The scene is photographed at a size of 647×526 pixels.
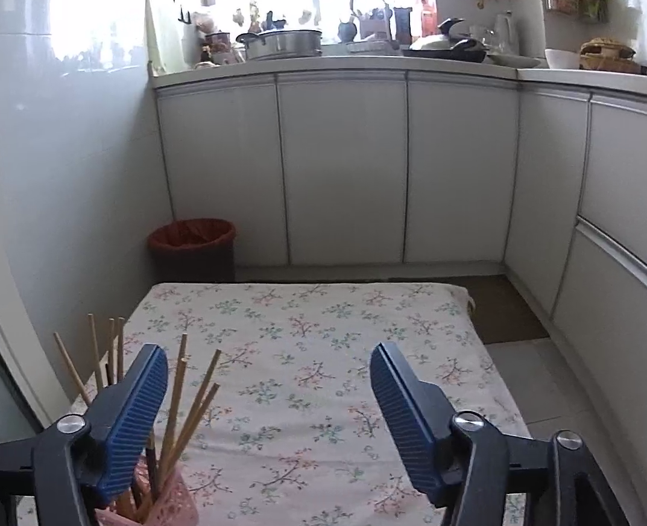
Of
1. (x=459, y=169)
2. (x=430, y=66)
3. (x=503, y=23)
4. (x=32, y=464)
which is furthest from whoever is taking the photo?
(x=503, y=23)

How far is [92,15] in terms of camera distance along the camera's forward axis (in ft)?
2.05

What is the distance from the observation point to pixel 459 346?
54.8 centimetres

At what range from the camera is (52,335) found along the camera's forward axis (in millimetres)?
578

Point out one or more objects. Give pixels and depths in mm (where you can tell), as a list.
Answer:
- table (329, 433): 418 mm
- red-lined bin (193, 246)
- chopsticks (196, 403)

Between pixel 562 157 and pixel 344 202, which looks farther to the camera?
pixel 344 202

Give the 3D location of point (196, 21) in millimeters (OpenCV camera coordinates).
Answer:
(-519, -1059, 1306)

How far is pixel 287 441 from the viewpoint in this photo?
1.328 feet

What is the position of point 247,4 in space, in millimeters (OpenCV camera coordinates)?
(-307, -1187, 1385)

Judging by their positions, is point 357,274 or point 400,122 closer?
point 400,122

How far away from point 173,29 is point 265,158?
0.64m

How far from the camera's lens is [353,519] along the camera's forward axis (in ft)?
1.02

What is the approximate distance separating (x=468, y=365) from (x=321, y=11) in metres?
1.60

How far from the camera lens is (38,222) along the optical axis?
0.55m

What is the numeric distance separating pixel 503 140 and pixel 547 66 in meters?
0.34

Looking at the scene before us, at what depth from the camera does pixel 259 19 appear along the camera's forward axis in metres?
1.40

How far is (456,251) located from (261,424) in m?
1.04

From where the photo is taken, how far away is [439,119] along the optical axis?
106.9cm
